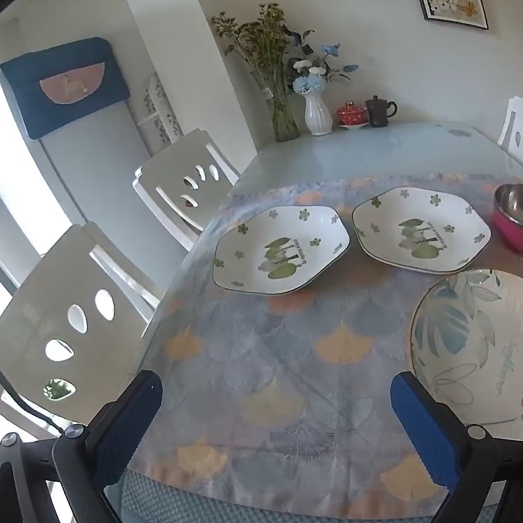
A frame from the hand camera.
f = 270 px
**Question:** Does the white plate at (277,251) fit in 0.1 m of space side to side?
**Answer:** no

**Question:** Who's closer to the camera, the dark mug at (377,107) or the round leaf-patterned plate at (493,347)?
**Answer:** round leaf-patterned plate

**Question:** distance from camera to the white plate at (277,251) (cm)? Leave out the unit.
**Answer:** 40.5

